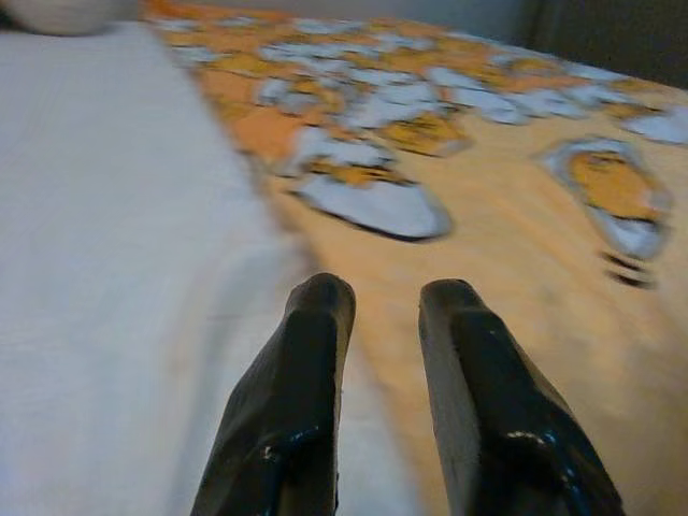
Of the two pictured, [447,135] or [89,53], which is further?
[89,53]

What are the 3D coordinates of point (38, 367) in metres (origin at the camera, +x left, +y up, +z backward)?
(0.183, -0.063, -0.257)

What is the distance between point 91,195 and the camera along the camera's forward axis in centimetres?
41.2

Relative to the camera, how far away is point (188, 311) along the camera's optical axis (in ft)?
0.979

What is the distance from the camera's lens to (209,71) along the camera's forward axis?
72.8cm

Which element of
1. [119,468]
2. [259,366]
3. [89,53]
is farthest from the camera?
[89,53]

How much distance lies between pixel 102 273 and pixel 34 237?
0.281 ft

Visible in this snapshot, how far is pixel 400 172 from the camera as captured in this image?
0.443 metres

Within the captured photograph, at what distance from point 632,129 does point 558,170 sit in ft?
0.751

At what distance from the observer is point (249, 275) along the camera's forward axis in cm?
32.9

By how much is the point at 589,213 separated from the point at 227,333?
1.137ft

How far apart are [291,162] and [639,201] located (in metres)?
0.362

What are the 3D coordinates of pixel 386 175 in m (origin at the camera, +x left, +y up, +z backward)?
(-0.038, 0.082, -0.431)

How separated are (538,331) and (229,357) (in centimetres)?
20.5

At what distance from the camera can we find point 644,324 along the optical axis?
31.9 centimetres

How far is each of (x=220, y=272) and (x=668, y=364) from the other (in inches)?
13.06

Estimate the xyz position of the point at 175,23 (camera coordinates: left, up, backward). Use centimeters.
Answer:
(39.9, 54.9, -100.6)

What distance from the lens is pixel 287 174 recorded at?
1.425 ft

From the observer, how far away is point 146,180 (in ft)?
1.442

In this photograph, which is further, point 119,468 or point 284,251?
point 284,251

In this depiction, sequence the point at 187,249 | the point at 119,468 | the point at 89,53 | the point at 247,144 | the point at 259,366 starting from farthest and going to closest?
the point at 89,53
the point at 247,144
the point at 187,249
the point at 119,468
the point at 259,366

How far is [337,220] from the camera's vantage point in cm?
33.8

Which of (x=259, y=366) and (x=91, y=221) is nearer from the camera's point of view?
(x=259, y=366)
